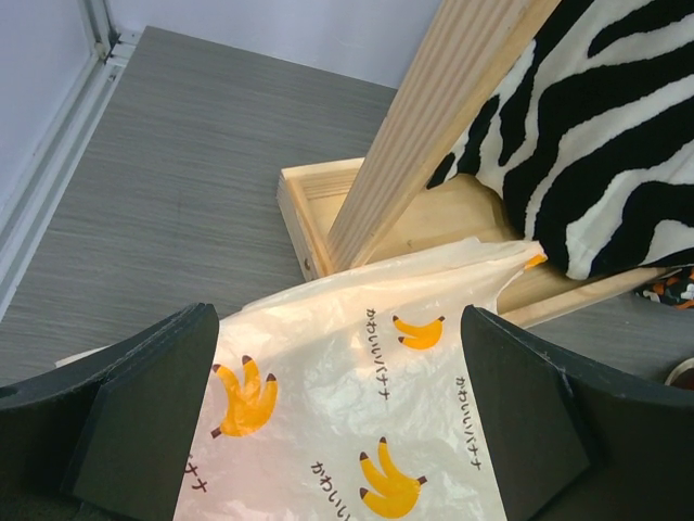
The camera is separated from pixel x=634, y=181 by 42.7 cm.
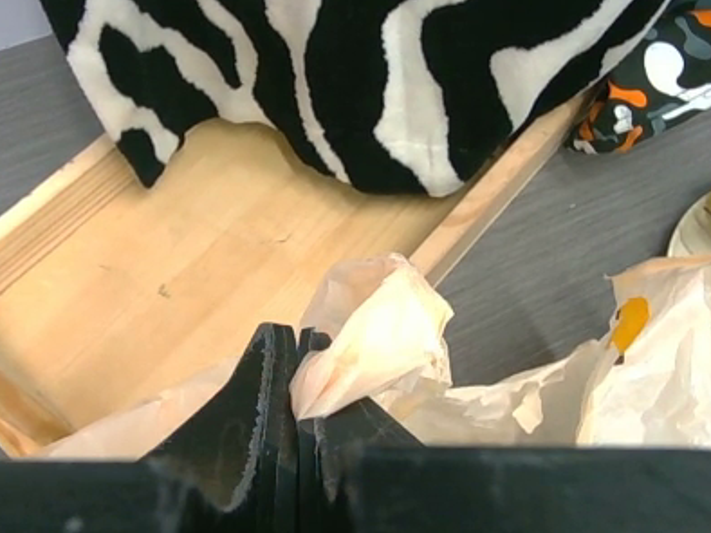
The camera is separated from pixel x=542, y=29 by 38.8 cm.
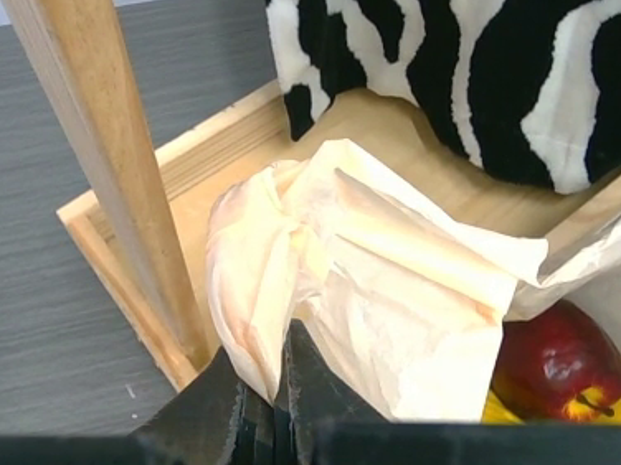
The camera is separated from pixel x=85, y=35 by 14.7 cm.
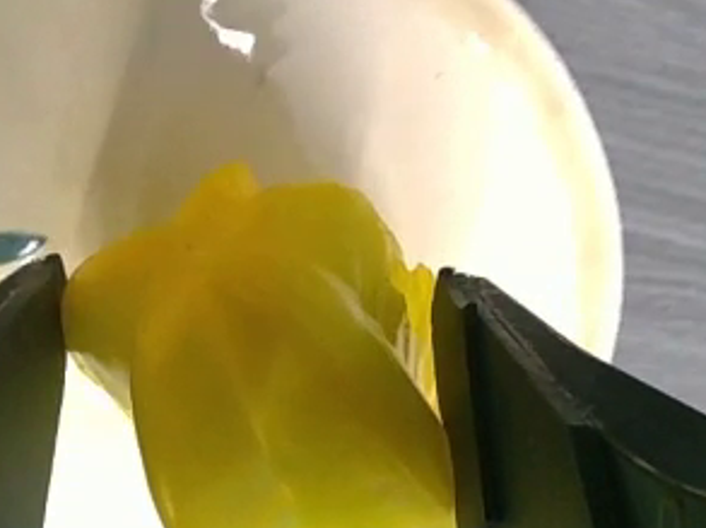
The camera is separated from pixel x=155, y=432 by 12.8 cm.
